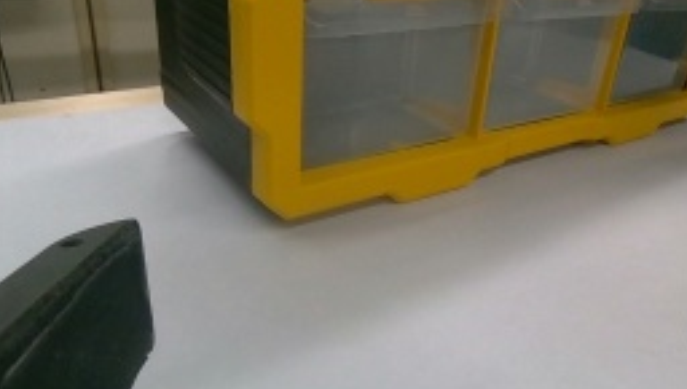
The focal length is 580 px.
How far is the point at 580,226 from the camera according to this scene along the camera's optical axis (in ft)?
0.993

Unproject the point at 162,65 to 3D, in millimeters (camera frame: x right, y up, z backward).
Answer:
(-112, 79, -365)

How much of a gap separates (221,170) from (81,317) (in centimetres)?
26.6

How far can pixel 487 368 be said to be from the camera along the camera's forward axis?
8.09 inches

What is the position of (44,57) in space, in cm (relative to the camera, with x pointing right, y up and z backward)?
(-64.9, 29.7, -129.0)

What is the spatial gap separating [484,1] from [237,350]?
0.673ft

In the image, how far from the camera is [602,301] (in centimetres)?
24.5

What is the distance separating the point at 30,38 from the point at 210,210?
1.187 m

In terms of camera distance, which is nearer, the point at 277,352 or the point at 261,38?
the point at 277,352

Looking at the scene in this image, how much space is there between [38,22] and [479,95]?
1218mm

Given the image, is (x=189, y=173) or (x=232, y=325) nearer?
(x=232, y=325)

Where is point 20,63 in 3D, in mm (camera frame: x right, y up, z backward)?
(-691, 281, -1271)

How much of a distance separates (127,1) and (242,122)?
1.230 meters

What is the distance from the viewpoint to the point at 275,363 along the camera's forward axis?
0.203 m

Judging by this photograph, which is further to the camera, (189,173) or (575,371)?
(189,173)

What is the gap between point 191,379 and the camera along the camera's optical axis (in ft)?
0.637

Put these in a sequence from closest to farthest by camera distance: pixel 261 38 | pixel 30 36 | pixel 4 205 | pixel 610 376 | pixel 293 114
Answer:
pixel 610 376
pixel 261 38
pixel 293 114
pixel 4 205
pixel 30 36

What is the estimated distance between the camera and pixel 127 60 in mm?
1386

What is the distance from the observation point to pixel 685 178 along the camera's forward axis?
364 mm

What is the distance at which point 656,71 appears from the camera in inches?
16.97

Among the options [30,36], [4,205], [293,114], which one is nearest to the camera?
[293,114]

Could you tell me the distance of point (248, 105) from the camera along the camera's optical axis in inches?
9.67

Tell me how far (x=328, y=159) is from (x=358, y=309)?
89 mm
